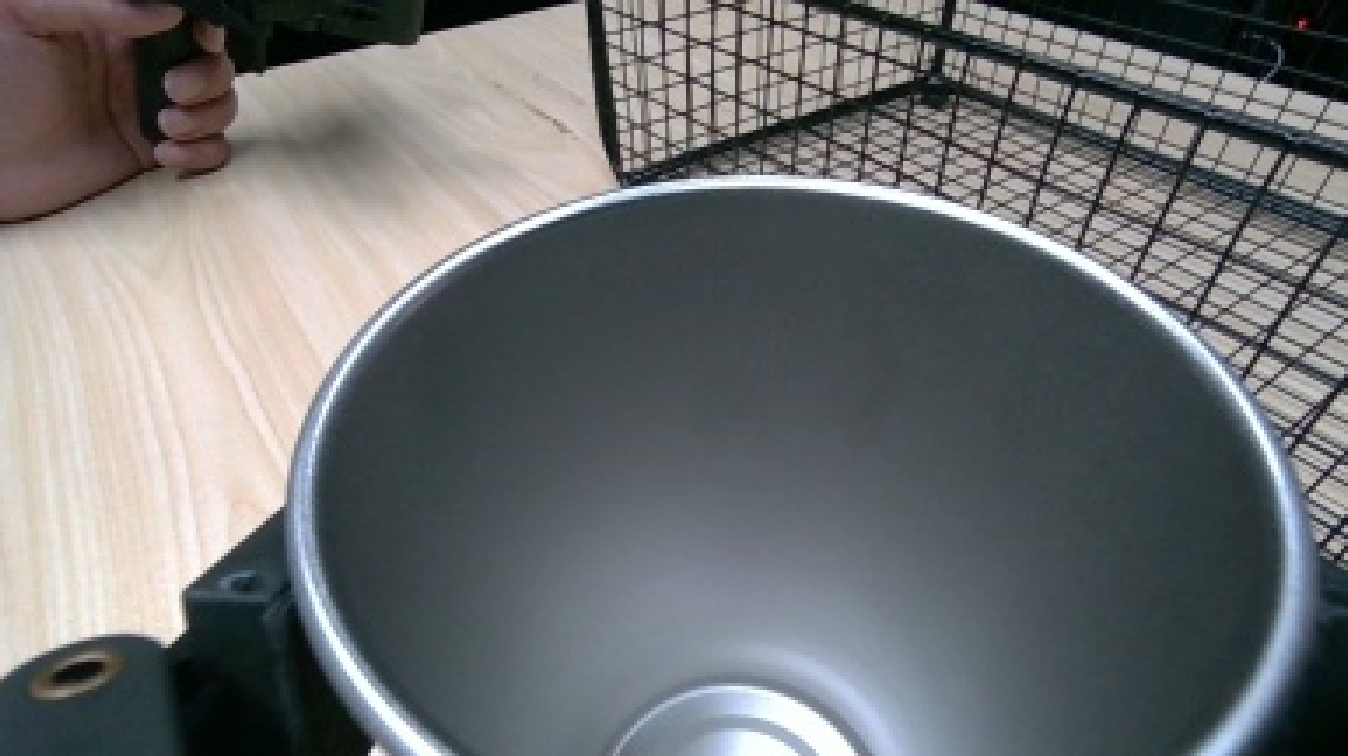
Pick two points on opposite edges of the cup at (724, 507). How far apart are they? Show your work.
True size ≈ 7.0 cm
Opposite edges: (292, 507), (1300, 507)
Size in pixels = 1300 - 292 = 1008 px
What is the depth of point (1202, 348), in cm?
6.2
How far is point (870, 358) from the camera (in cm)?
9.4
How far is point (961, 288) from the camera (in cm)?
8.2
